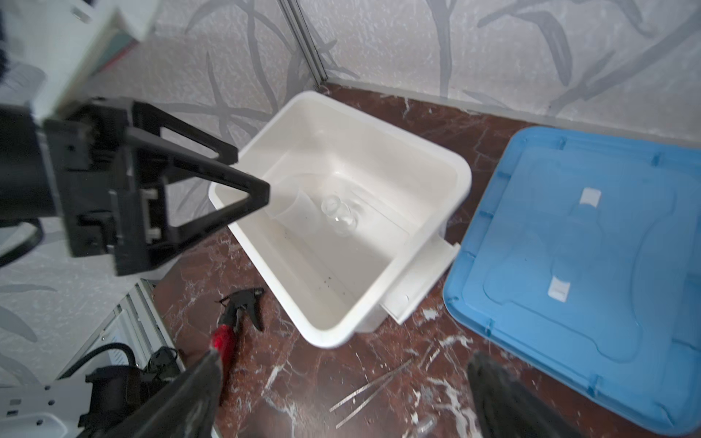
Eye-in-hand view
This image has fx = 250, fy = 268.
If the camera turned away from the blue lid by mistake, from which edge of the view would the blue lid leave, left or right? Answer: right
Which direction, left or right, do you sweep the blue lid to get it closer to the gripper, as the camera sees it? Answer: left
